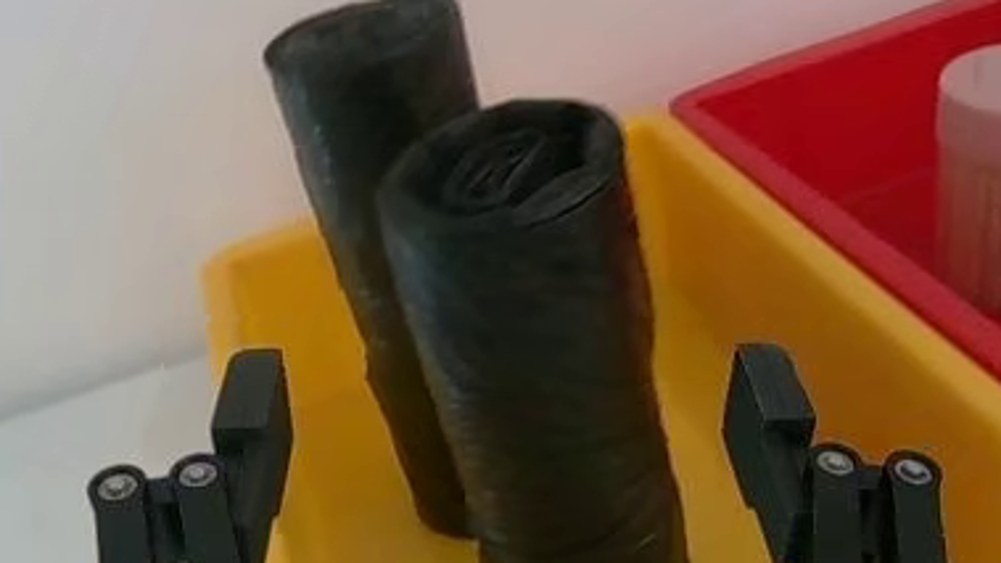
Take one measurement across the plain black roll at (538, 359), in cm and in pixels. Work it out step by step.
Actual size ≈ 4.3 cm
Edge pixels: (427, 379), (651, 340)
Apparent size = √((651 − 427)² + (379 − 340)²) = 227 px
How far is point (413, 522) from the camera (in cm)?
34.1
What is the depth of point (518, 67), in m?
0.44
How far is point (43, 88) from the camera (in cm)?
38.8
